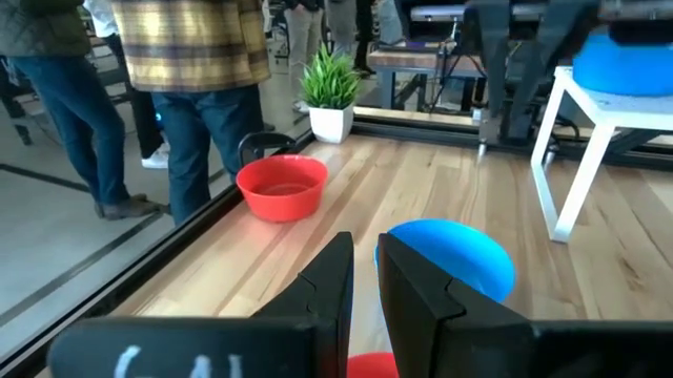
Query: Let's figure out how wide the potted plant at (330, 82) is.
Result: 9.6 centimetres
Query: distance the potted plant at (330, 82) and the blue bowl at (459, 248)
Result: 39.2 centimetres
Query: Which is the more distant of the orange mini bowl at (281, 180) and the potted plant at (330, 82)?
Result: The potted plant
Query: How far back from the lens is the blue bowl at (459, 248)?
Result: 34.8 centimetres
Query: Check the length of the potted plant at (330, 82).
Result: 15.5 centimetres
